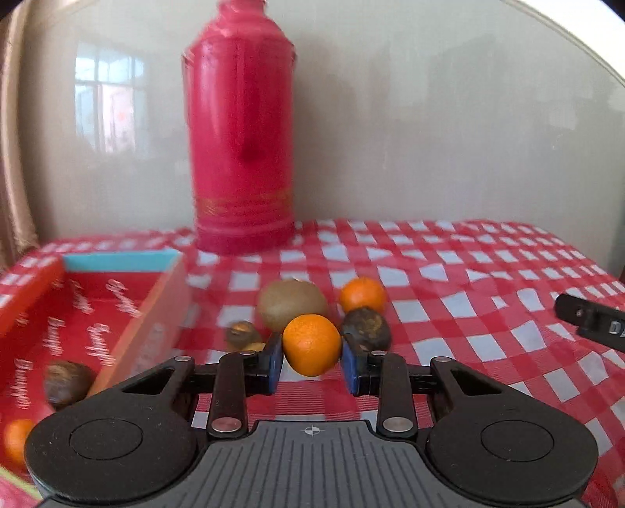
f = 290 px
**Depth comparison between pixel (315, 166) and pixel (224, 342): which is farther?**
pixel (315, 166)

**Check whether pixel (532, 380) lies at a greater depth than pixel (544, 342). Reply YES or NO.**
NO.

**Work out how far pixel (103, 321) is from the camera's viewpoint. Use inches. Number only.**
9.3

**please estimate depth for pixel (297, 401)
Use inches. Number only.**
7.1

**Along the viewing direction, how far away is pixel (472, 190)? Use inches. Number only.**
20.0

